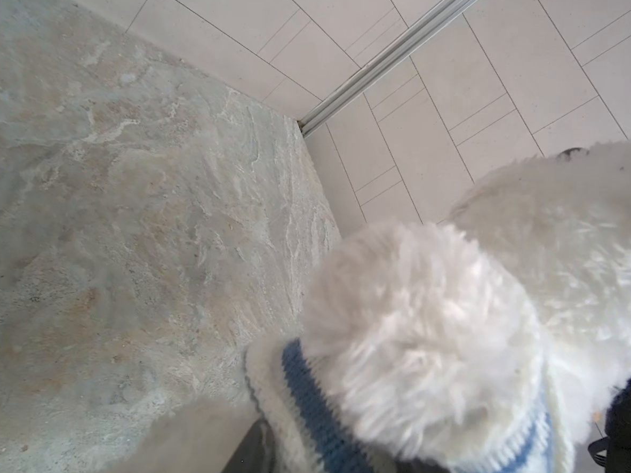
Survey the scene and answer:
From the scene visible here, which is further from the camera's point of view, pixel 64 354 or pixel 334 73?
pixel 334 73

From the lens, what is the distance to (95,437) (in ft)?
1.017

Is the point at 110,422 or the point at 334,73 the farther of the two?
the point at 334,73

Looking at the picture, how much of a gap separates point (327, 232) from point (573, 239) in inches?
26.18

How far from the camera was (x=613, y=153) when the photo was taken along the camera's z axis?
0.132m

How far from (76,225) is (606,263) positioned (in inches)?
16.73

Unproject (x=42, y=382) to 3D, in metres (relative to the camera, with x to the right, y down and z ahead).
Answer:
(-0.217, 0.108, 0.299)

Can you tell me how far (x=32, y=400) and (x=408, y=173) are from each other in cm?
71.8

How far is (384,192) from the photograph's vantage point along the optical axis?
0.837 m

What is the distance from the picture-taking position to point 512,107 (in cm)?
69.3

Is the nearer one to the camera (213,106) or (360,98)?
(213,106)

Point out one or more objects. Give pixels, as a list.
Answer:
- shirt [316, 423]

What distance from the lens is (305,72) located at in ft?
2.625

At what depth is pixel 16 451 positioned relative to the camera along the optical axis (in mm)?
270

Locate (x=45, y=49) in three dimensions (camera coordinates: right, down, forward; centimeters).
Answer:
(-31.5, -20.6, 43.5)

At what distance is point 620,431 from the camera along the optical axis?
170mm

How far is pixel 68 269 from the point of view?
1.146ft

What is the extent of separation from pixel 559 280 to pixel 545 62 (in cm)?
74.5
